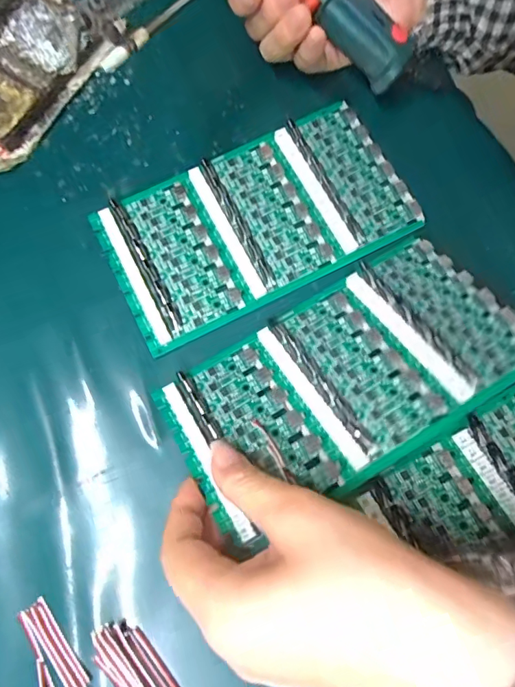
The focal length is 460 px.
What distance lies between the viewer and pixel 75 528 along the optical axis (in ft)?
0.81

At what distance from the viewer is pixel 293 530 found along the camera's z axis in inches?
6.83

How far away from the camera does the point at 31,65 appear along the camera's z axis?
0.32 m

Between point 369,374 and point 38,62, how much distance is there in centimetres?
30.9

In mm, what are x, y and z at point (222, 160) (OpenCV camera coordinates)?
(-24, -122, 306)

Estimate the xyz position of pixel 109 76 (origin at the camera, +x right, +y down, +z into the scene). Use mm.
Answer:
(-104, -188, 324)

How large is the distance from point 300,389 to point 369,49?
0.694 feet

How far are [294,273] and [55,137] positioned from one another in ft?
0.63

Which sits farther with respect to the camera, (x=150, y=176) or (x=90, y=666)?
(x=150, y=176)

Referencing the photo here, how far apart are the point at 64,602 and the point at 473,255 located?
0.30 metres

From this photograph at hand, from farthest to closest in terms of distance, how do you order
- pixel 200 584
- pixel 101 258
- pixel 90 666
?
pixel 101 258 → pixel 90 666 → pixel 200 584

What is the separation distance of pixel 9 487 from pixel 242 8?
30.4 centimetres

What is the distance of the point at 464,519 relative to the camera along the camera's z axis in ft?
0.80

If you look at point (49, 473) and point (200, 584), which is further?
point (49, 473)

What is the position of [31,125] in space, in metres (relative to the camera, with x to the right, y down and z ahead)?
(-0.153, -0.148, 0.311)

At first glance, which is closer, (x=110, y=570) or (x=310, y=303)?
(x=110, y=570)

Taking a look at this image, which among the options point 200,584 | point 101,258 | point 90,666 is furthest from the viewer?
point 101,258

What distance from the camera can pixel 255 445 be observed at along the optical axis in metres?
0.24

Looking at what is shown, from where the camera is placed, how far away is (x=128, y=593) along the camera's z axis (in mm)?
240

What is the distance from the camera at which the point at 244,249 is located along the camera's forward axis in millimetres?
287

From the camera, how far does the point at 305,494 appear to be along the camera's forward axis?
186 mm

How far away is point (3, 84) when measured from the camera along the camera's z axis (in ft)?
1.04

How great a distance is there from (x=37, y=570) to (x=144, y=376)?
0.12 m
